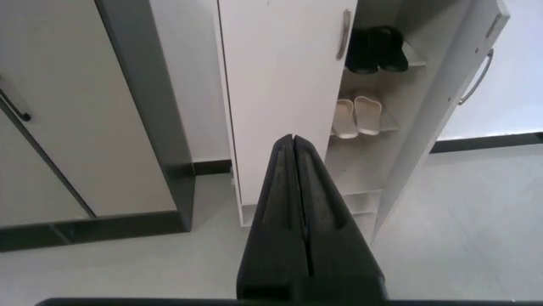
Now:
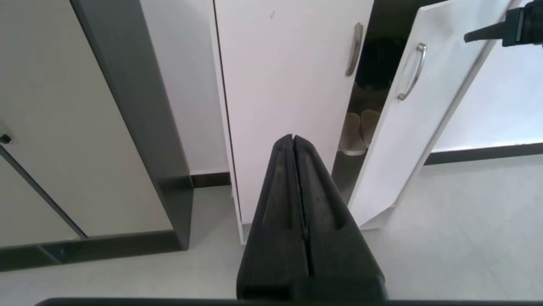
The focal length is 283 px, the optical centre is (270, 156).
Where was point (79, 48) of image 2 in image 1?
[95, 31]
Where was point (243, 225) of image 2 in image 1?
[243, 207]
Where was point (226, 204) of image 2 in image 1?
[226, 191]
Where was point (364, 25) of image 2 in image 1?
[352, 11]
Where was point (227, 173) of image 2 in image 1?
[229, 161]
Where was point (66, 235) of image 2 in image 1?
[77, 214]
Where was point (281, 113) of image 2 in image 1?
[277, 95]
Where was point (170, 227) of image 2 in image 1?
[175, 208]
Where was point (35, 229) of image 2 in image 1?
[48, 208]
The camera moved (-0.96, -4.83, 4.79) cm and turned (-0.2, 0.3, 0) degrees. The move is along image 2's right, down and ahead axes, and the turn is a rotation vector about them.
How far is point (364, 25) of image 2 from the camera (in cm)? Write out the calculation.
In image 1: (352, 11)
Lens distortion: small
Without the rotation = (352, 11) rotated by (0.2, -0.3, 0) degrees = (351, 10)
Shift in y = 10 - 25 = -15 px
Pixels from centre = 10 - 156 = -146 px
Depth = (focal length * move down - pixels from centre * move ahead) / shift = (283 * (-4.83) - (-146) * 4.79) / (-15) = (-1366.89 - (-699.34)) / (-15) = -667.55 / (-15) = 44.5 cm
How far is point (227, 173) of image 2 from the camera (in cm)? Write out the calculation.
In image 1: (229, 161)
Lens distortion: small
Without the rotation = (229, 161) rotated by (0.2, -0.3, 0) degrees = (227, 160)
Shift in y = 160 - 173 = -13 px
Pixels from centre = 160 - 156 = 4 px
Depth = (focal length * move down - pixels from centre * move ahead) / shift = (283 * (-4.83) - 4 * 4.79) / (-13) = (-1366.89 - 19.16) / (-13) = -1386.05 / (-13) = 106.6 cm
